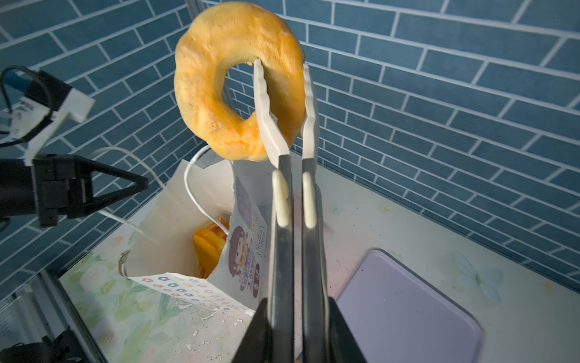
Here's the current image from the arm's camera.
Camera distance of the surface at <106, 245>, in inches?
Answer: Estimated at 24.4 in.
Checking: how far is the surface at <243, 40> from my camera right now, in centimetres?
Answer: Its depth is about 13.9 cm.
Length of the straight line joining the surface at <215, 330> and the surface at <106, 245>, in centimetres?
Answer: Best guess: 43.1 cm.
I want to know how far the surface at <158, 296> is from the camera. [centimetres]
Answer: Roughly 51.9 cm.
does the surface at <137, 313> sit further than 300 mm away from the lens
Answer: yep
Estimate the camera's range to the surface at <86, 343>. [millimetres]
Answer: Roughly 468 mm from the viewpoint.
